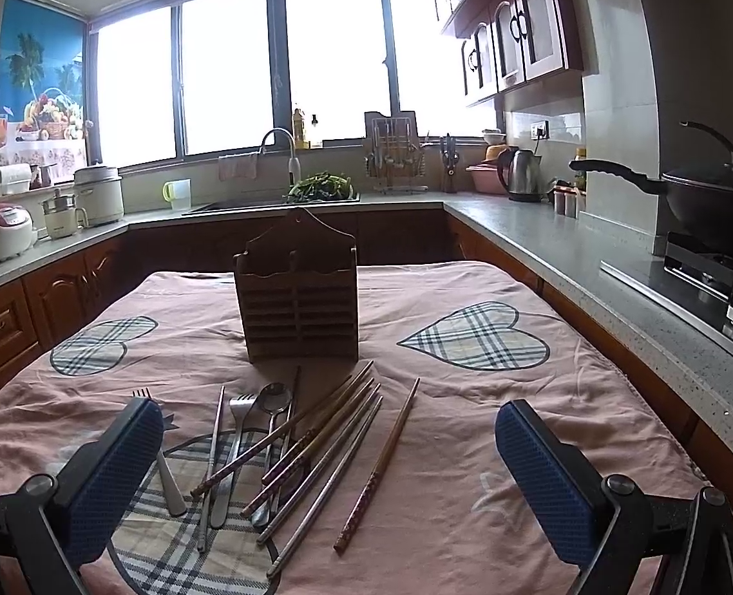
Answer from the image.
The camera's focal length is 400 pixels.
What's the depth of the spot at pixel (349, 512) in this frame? 10.4 in.
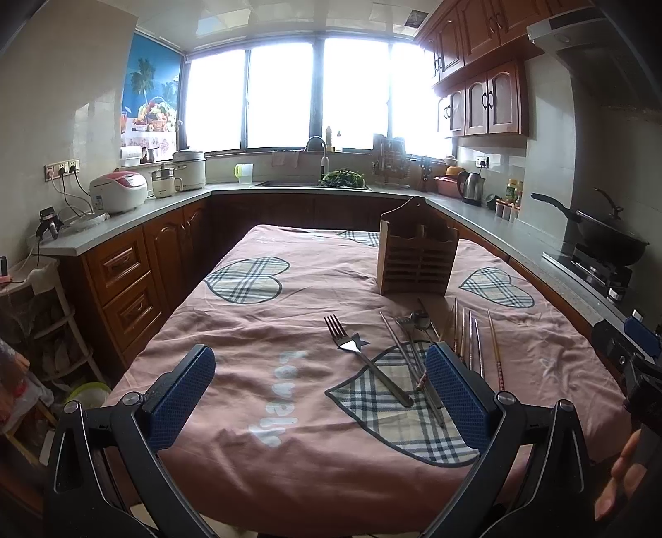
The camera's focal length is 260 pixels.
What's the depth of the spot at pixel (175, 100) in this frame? 69.5 in.
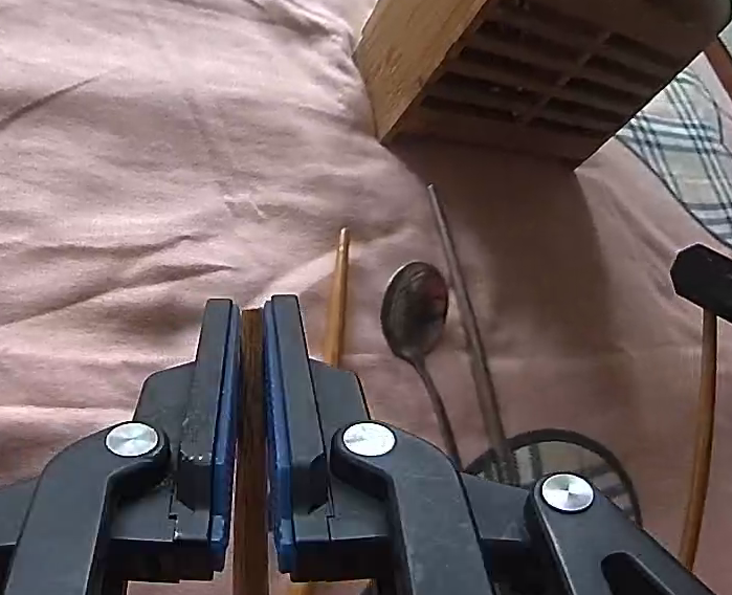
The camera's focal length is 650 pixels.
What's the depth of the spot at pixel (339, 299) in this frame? 9.2 in.
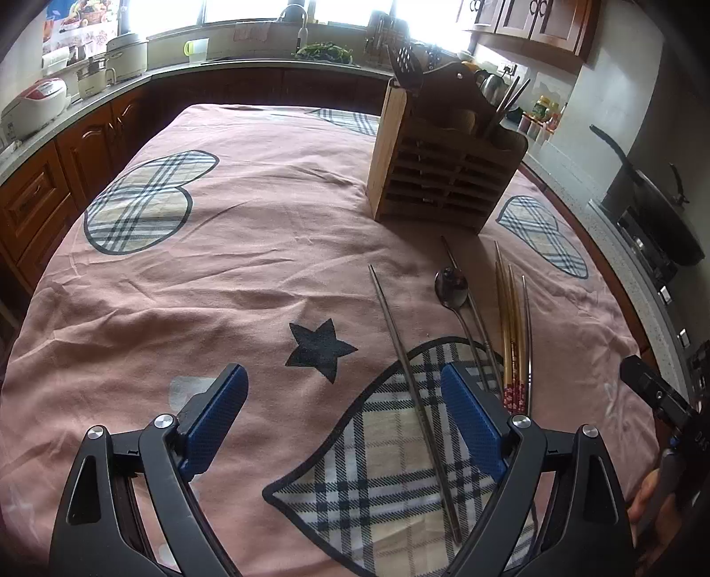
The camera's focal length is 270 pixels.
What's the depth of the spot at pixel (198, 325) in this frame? 6.5 in.
